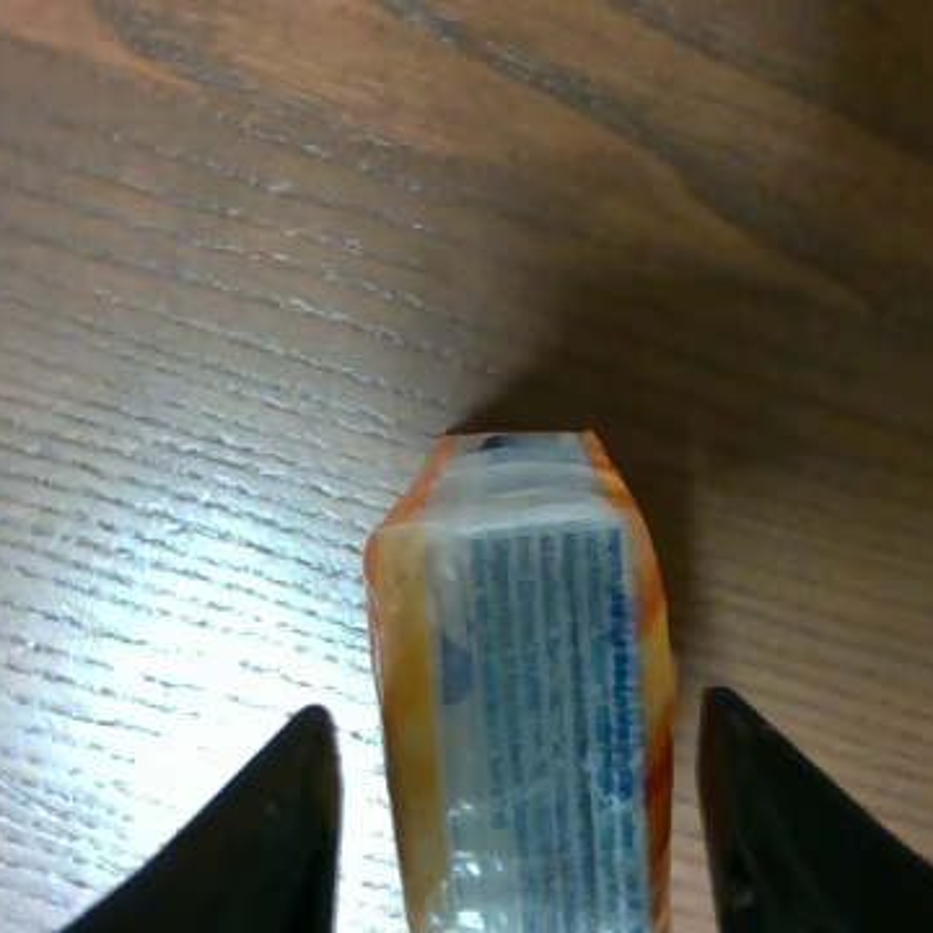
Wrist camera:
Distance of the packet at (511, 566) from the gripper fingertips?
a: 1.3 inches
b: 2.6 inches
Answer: a: 1.3 inches
